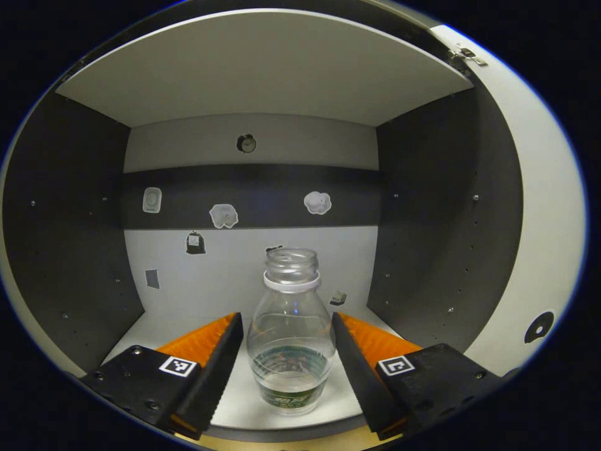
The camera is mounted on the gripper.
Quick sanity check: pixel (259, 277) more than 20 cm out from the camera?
Yes
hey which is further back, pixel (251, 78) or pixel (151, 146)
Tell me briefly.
Between pixel (251, 78) and pixel (151, 146), the object deeper in the scene is pixel (151, 146).
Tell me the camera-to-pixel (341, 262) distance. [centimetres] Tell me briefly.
The depth of pixel (341, 262) is 35.3 cm.
